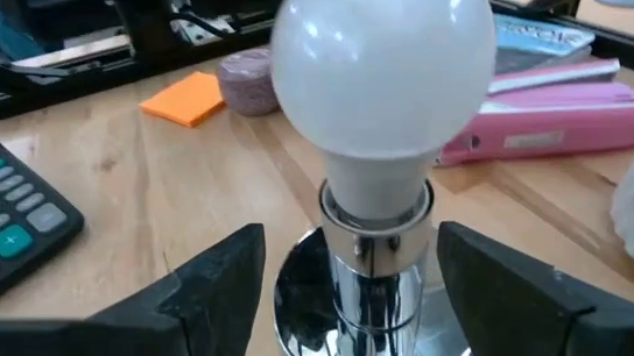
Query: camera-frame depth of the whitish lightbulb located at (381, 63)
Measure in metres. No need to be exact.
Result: Approximately 0.07 m.
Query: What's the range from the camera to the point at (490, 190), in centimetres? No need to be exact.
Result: It's 24 cm away.
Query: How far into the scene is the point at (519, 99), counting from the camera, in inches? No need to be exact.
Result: Close to 10 in.
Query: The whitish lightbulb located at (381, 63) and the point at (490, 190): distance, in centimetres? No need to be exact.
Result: Somewhere around 20 cm.
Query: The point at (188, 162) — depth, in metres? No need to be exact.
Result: 0.30 m.
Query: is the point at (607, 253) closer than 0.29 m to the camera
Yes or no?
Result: yes
